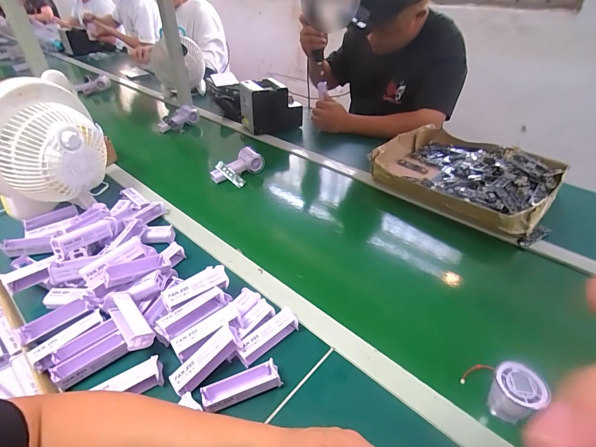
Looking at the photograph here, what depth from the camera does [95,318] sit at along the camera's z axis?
519 mm

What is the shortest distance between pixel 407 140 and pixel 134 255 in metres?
0.783

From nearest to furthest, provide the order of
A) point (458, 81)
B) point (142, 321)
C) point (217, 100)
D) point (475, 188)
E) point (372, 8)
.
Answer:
point (142, 321) < point (475, 188) < point (372, 8) < point (458, 81) < point (217, 100)

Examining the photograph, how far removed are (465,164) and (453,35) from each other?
0.491 meters

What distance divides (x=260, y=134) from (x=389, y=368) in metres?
0.855

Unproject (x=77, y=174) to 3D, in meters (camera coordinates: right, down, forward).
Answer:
(-0.469, -0.104, 0.706)

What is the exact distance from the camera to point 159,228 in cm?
68.7

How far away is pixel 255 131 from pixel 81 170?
0.550 m

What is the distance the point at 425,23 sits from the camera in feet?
3.478

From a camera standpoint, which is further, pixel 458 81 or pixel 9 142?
pixel 458 81

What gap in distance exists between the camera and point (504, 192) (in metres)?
0.719

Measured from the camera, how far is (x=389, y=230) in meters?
2.261

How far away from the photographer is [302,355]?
1.598 feet

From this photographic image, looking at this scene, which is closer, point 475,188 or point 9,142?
point 9,142

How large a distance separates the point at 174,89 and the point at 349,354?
138.7 centimetres

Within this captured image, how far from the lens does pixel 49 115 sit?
0.660 metres

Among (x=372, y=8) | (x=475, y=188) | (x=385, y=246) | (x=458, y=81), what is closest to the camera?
(x=475, y=188)

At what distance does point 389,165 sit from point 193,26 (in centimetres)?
134.9

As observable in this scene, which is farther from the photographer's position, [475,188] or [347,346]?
[475,188]

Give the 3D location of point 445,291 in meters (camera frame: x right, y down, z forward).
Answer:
(0.792, 0.363, 1.775)

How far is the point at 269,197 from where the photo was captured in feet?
8.080

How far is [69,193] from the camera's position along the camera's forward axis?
2.345 ft

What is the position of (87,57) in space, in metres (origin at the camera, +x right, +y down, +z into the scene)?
(-1.365, -1.077, 2.151)
